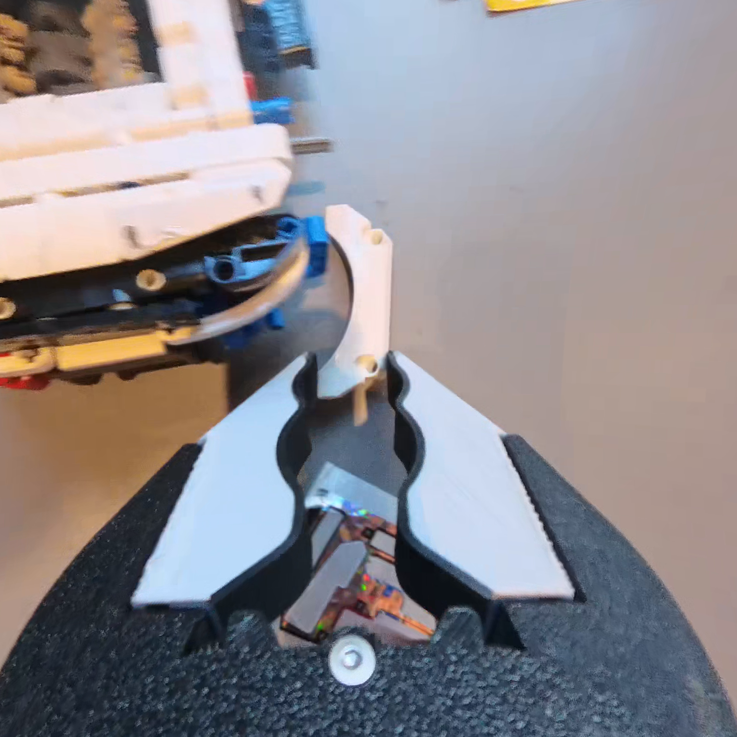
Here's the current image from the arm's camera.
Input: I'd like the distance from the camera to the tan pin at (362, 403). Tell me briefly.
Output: Depth: 16 cm.
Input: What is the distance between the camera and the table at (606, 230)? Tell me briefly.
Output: That's 18 cm.
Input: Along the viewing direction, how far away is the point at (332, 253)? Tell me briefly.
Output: I'd say 16 cm.
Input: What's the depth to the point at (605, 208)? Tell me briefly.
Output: The point at (605, 208) sits about 18 cm away.
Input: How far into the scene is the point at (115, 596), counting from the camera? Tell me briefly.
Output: The depth is 6 cm.
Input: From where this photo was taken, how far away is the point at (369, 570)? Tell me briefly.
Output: Somewhere near 15 cm.
